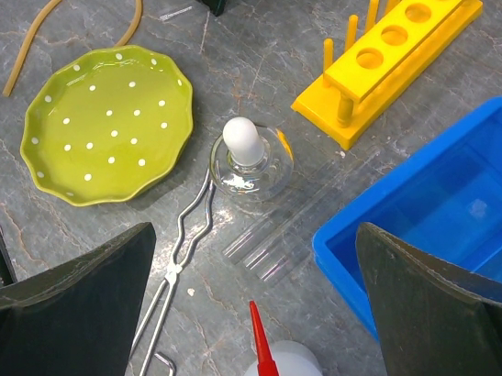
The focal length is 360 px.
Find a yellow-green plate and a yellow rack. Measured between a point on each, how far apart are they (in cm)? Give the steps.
Yellow-green plate: at (108, 127), depth ≈ 39.9 cm
Yellow rack: at (357, 86), depth ≈ 28.9 cm
Offset across the image ≈ 24.8 cm
Depth offset = 39.9 - 28.9 = 11.0 cm
Distance = sqrt(offset across the image^2 + depth offset^2) = sqrt(24.8^2 + 11.0^2) = 27.1 cm
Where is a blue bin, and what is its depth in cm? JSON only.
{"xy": [469, 199], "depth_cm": 33.6}
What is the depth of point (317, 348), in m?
0.314
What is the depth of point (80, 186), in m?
0.378
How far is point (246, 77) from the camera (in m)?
0.413
